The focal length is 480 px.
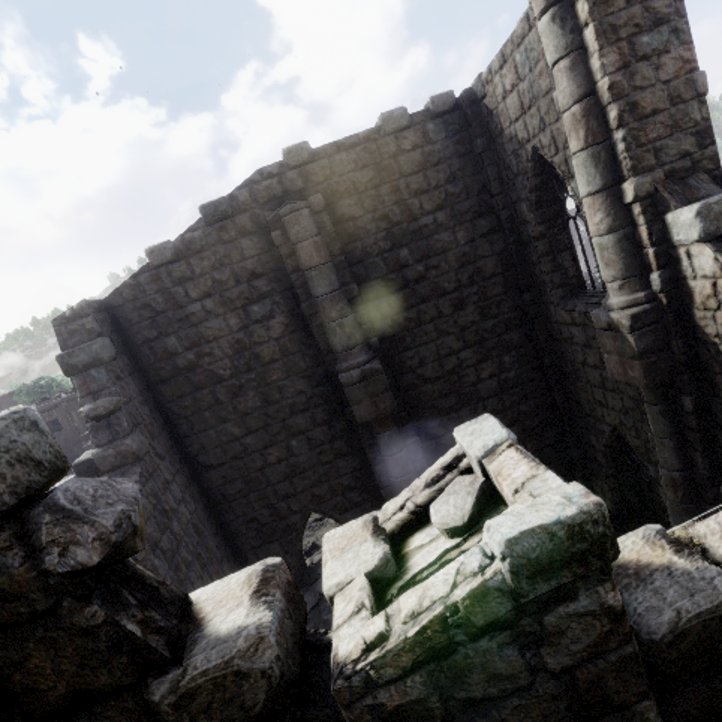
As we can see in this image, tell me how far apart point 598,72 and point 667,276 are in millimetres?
2895

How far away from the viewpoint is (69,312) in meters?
10.1

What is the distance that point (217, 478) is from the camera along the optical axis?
11.9 meters

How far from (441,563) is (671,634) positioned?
1.32 meters

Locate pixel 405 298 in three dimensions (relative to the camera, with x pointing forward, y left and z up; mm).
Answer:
(11502, -1075, 1488)

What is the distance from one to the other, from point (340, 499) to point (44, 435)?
10134mm

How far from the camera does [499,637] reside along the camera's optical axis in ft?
6.47

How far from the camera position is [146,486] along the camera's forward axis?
9.37m

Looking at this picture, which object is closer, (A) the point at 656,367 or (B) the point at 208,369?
(A) the point at 656,367

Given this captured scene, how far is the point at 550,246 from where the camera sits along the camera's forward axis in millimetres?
10139

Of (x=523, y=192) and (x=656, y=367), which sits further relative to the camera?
(x=523, y=192)

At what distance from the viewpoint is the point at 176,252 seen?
427 inches

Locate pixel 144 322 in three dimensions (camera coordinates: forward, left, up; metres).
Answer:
(11.10, 4.83, 0.85)

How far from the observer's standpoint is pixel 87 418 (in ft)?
31.0

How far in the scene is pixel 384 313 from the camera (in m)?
11.5

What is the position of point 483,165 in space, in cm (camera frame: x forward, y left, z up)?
(1094, -280, 447)

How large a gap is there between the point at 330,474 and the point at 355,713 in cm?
1024

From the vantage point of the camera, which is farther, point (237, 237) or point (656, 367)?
point (237, 237)

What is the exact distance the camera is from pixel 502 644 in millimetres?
1979

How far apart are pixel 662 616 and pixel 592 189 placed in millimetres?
6102

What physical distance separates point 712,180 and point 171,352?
1060 cm

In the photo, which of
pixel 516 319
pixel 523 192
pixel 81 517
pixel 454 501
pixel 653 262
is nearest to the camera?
pixel 81 517

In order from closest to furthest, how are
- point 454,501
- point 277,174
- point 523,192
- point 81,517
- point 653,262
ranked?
1. point 81,517
2. point 454,501
3. point 653,262
4. point 523,192
5. point 277,174
